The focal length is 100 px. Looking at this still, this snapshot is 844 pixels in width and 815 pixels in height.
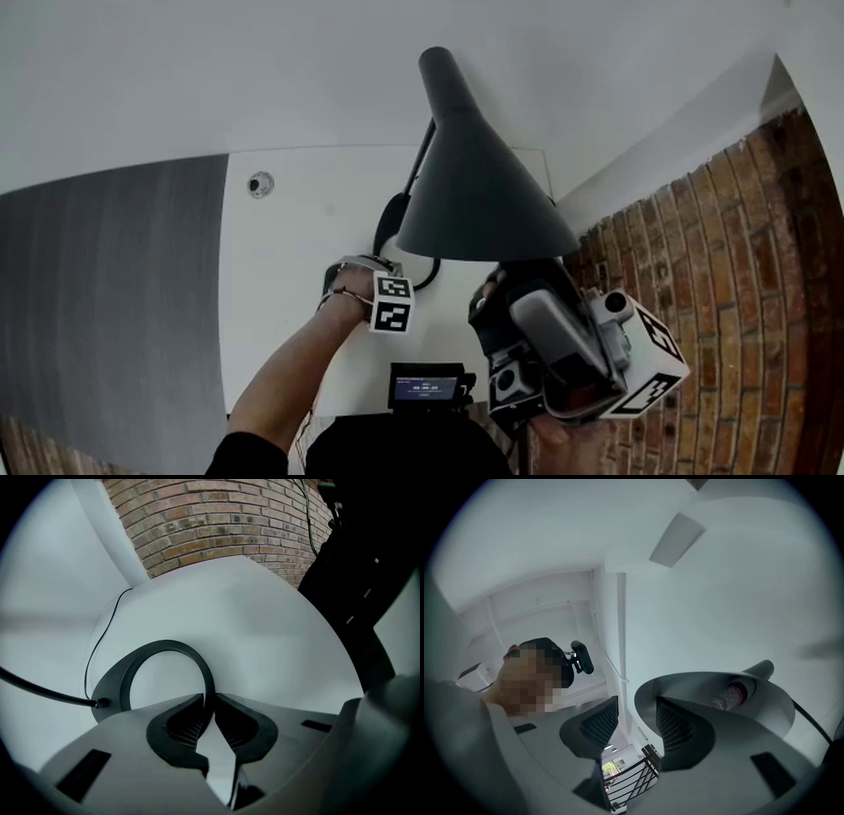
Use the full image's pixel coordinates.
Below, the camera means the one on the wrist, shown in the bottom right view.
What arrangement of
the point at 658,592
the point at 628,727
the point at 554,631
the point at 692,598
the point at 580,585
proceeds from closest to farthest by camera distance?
1. the point at 692,598
2. the point at 658,592
3. the point at 580,585
4. the point at 554,631
5. the point at 628,727

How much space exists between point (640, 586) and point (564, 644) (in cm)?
174.9

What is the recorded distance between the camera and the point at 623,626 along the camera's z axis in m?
0.904

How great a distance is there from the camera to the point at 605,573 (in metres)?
0.811

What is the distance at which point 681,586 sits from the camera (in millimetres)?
356

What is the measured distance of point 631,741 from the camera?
12.540ft

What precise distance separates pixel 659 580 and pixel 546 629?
1.823 metres

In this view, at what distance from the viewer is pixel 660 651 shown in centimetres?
59.0

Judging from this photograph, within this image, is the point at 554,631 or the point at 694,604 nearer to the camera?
the point at 694,604

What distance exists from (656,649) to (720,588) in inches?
17.85

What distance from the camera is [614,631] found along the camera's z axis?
3.270 feet

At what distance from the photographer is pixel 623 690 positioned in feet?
4.738

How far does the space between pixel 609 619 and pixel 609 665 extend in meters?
0.947

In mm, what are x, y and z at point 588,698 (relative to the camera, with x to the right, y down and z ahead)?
(-1645, 1654, 2914)

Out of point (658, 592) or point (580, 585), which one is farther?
point (580, 585)

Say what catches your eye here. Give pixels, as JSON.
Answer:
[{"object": "bulb", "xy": [730, 694]}]

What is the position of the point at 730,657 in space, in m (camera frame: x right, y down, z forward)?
(0.327, 0.028, 0.274)

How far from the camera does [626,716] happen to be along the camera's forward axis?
6.703 feet
